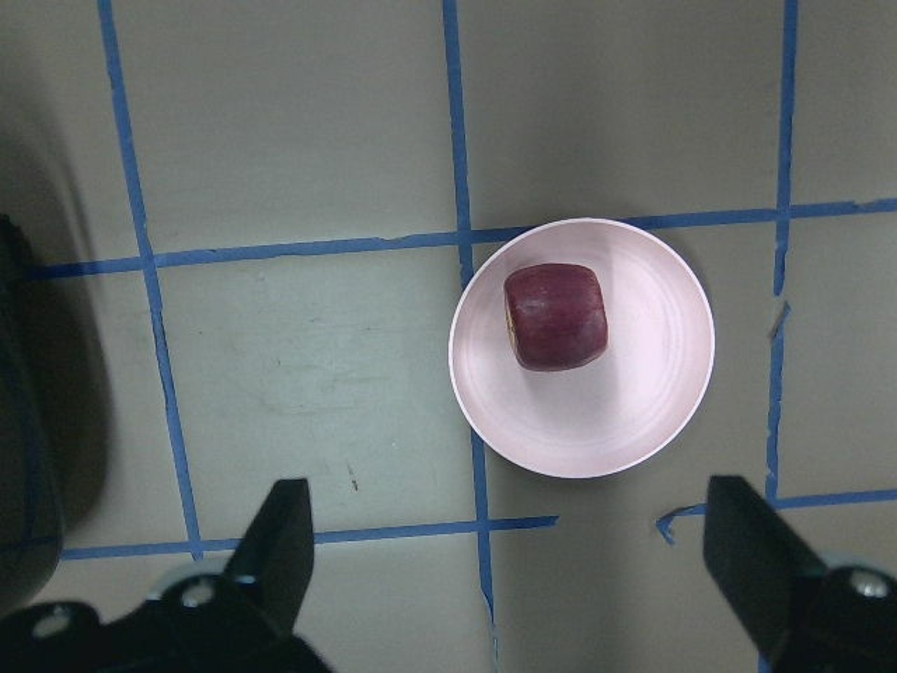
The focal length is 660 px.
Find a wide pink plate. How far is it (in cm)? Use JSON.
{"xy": [593, 419], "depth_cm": 51.7}
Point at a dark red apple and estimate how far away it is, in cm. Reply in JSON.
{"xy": [552, 300], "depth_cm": 42.5}
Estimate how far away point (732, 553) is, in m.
0.130
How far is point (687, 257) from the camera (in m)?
0.496
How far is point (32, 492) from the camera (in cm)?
47.1
